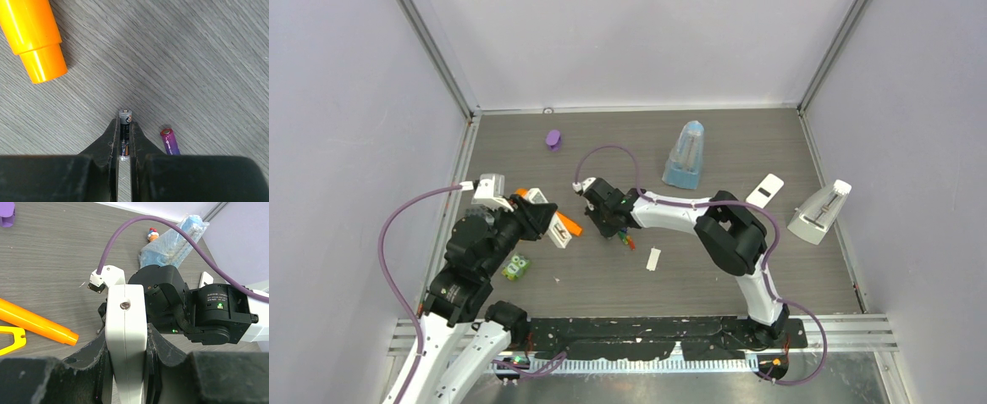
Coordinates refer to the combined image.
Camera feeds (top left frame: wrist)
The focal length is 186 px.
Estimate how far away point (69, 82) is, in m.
0.144
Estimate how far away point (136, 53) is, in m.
0.134
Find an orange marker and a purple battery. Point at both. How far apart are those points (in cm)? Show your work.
Orange marker: at (34, 43), depth ≈ 10.8 cm
Purple battery: at (170, 142), depth ≈ 14.5 cm
Difference across the image ≈ 11.0 cm
Depth difference = 14.5 − 10.8 = 3.7 cm
Distance = √(difference across the image² + depth difference²) = √(11.0² + 3.7²) = 11.6 cm
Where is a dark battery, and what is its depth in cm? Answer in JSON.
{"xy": [125, 116], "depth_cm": 14.2}
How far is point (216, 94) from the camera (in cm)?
14.0
